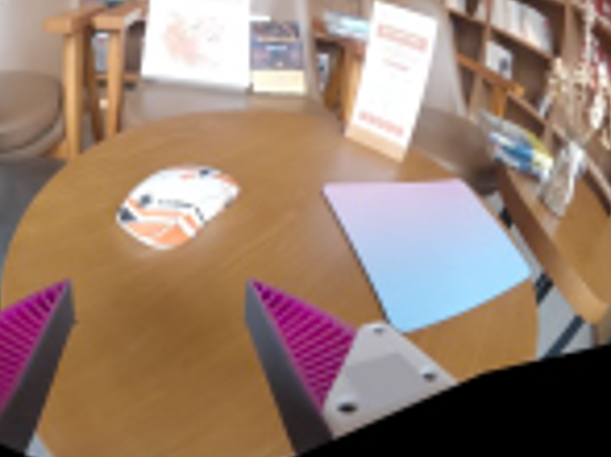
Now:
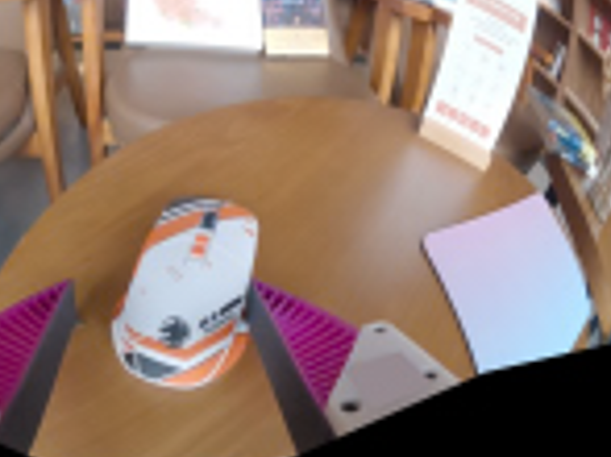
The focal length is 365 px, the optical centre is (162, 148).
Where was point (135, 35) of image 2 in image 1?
[148, 70]
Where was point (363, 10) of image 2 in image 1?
[342, 58]
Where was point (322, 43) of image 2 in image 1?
[298, 82]
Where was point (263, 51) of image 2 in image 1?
[251, 89]
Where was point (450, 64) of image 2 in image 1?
[368, 82]
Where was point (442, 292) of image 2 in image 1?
[334, 215]
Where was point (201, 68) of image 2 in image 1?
[197, 98]
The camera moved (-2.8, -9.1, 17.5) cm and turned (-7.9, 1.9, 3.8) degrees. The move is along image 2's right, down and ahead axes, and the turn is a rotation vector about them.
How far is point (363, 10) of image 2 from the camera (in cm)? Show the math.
Same point in image 1: (342, 58)
Lens distortion: too large to triangulate
Estimated depth ≈ 91.3 cm
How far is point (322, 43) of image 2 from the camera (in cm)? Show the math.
Same point in image 1: (298, 82)
Lens distortion: too large to triangulate
Estimated depth ≈ 72.0 cm
